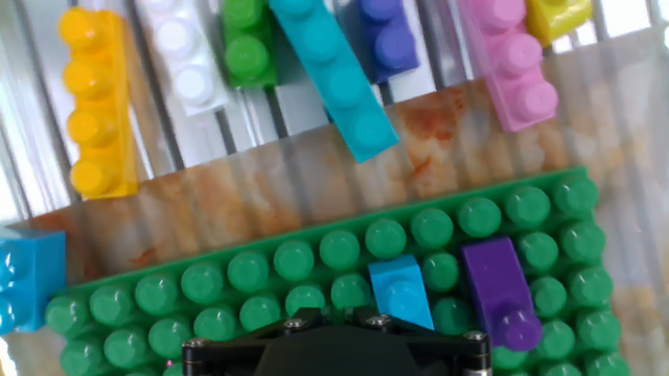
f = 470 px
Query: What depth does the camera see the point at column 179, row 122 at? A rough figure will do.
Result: 0.35 meters.
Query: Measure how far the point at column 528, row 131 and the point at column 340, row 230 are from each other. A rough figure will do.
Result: 0.16 meters.
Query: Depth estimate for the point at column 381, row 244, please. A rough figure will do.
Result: 0.31 meters.
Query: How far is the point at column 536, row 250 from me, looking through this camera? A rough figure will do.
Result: 0.31 meters.
